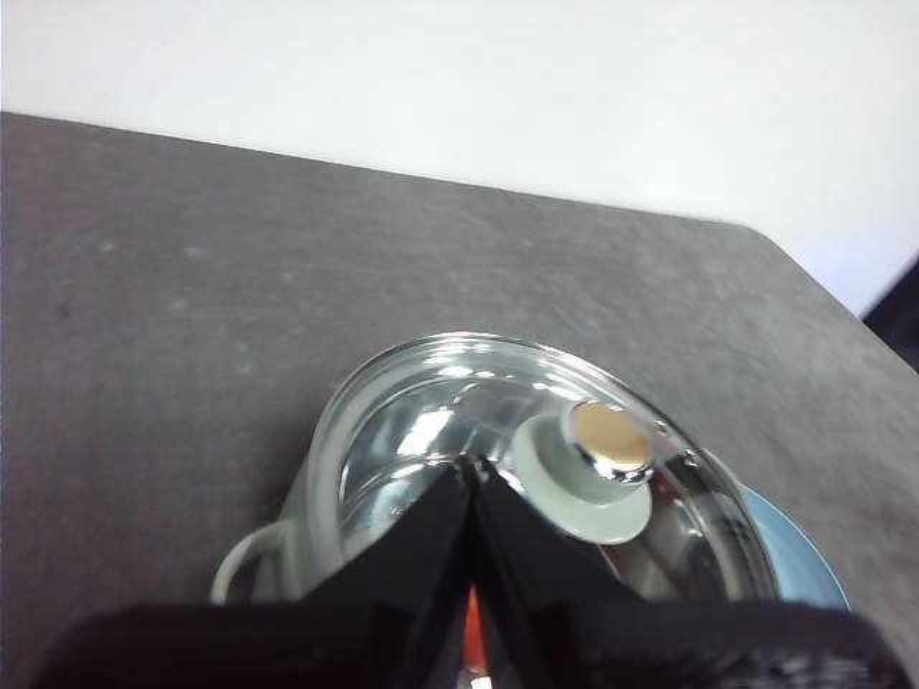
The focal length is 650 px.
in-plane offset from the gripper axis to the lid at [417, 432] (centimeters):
left by 3.1; down by 10.4
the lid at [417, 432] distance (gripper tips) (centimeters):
24.7
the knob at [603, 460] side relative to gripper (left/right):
right
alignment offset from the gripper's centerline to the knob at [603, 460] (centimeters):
right by 5.4; down by 6.7
